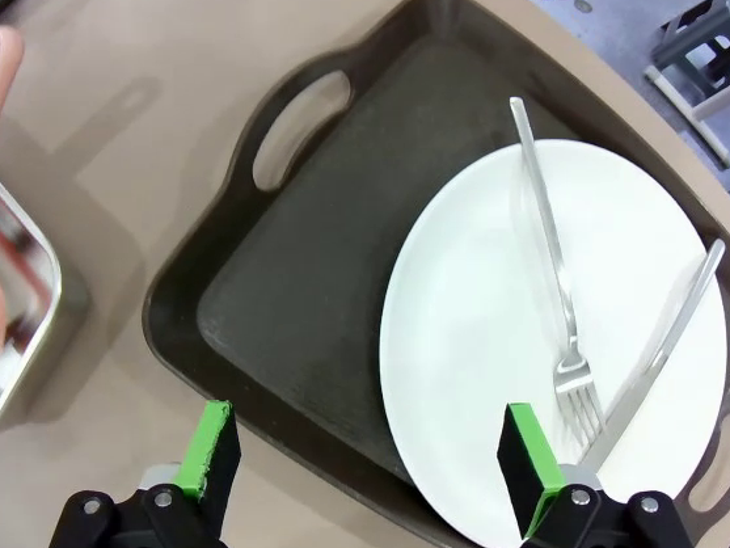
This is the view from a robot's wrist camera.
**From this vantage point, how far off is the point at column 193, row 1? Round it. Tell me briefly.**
Estimated at 11 inches.

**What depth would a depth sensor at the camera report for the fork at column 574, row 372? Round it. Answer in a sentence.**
It's 10 inches away.

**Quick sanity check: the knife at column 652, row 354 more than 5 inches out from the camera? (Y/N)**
Y

